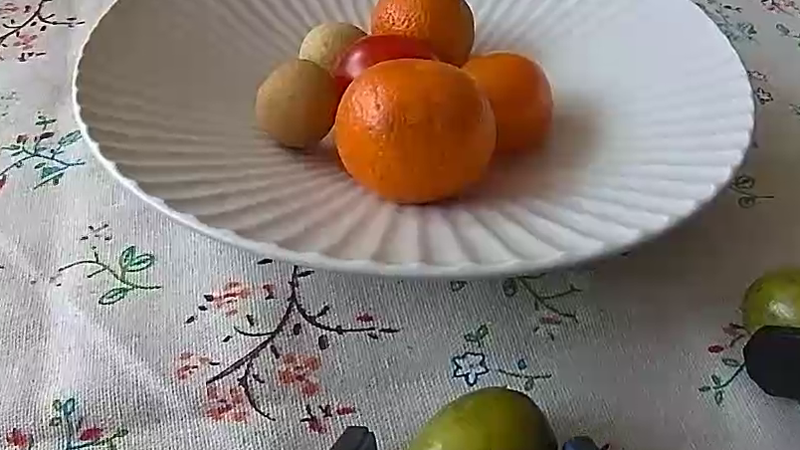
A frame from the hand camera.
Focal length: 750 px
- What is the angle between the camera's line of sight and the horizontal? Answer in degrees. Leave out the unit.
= 44
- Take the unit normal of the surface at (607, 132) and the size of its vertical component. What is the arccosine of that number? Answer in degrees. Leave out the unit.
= 27
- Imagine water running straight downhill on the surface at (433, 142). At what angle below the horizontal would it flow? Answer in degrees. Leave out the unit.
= 60
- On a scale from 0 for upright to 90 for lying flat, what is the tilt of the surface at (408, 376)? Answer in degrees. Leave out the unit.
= 90
